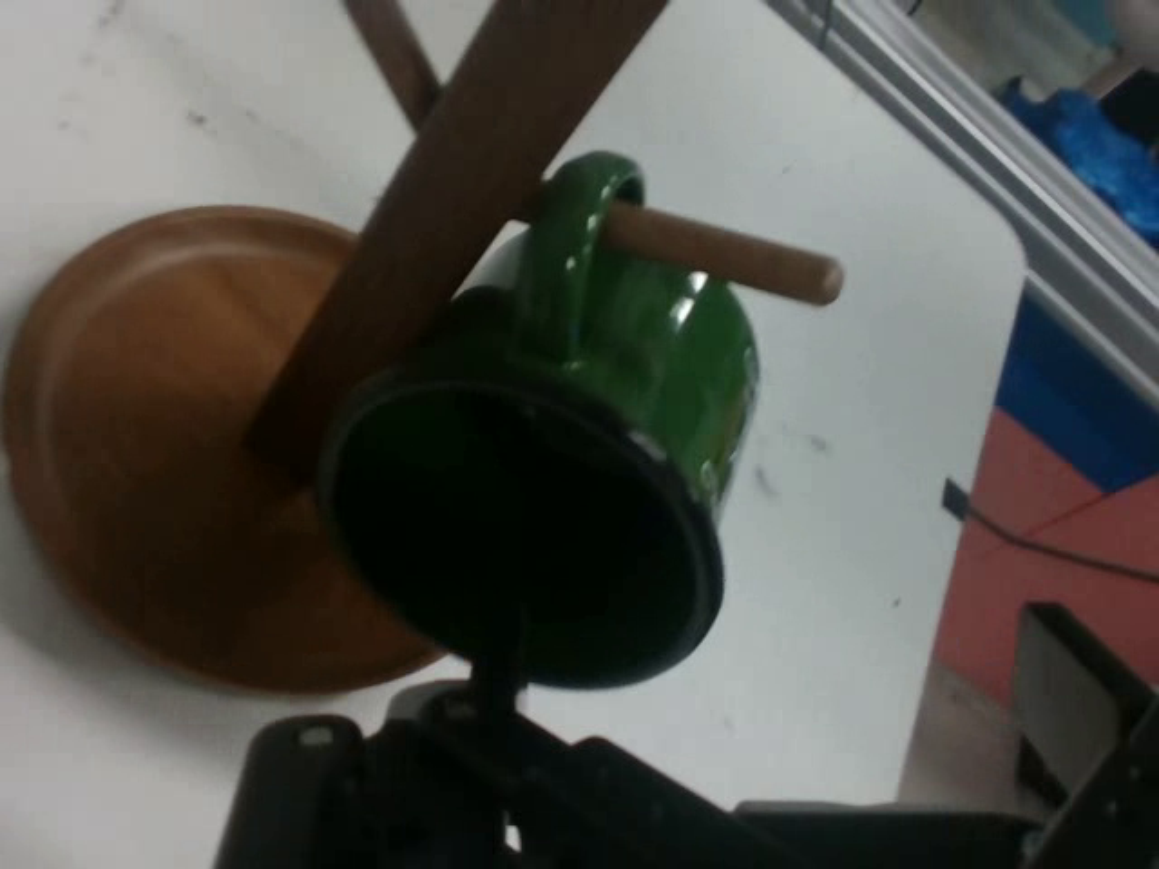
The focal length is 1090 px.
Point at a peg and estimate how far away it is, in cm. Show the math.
Position in the image: (745, 256)
Edge pixels: (608, 223), (842, 286)
Apparent size = sqrt((842 - 608)^2 + (286 - 223)^2) = 242 px
Real size: about 4.6 cm
Depth = focal length * real size / apparent size = 1090 * 4.6 / 242 = 20.7 cm
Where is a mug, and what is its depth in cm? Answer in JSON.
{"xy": [696, 379], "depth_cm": 23.4}
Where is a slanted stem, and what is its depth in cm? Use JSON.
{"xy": [473, 180], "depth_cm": 21.2}
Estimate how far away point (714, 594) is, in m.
0.225
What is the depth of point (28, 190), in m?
0.332
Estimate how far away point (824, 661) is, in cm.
40.5
